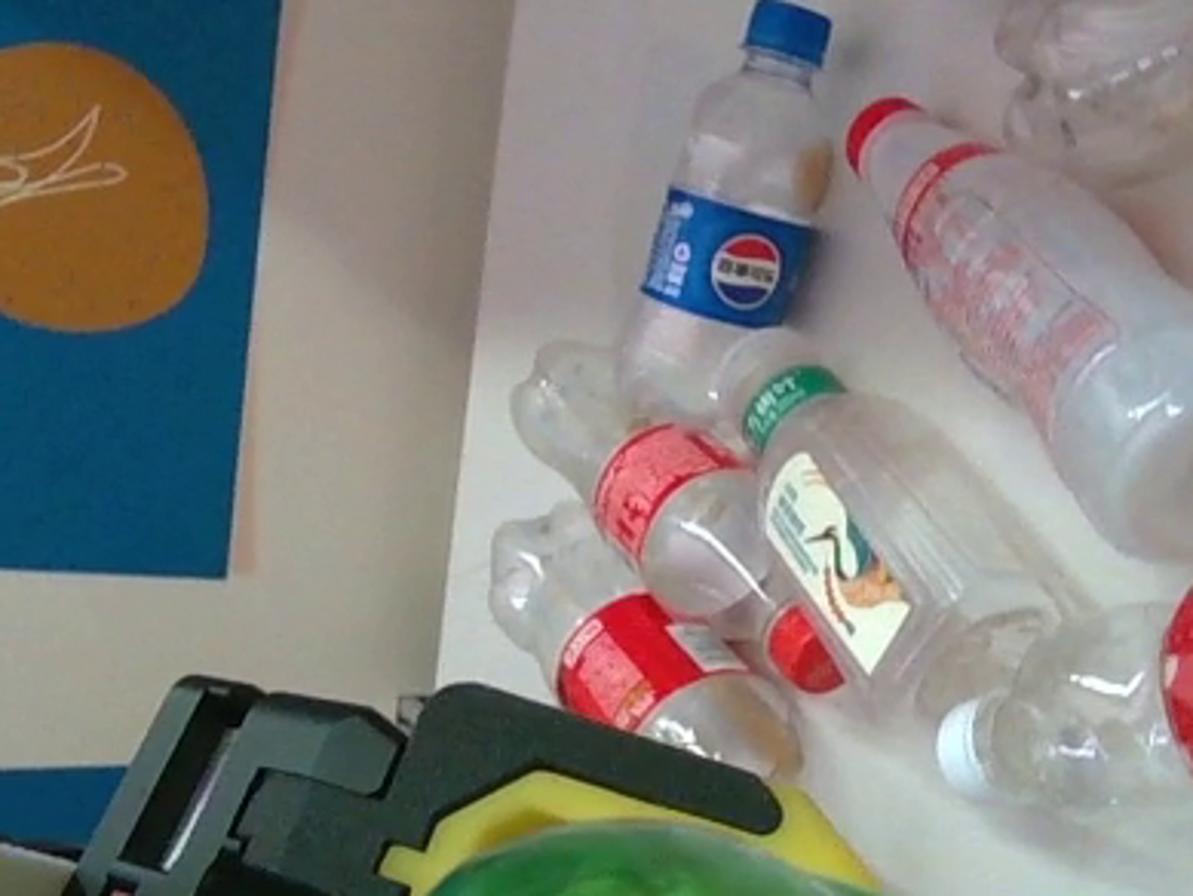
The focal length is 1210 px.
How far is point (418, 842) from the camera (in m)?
0.12
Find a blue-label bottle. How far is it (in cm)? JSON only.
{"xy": [725, 231], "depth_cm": 43.6}
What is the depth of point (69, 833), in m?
0.74
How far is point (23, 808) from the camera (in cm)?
73.0
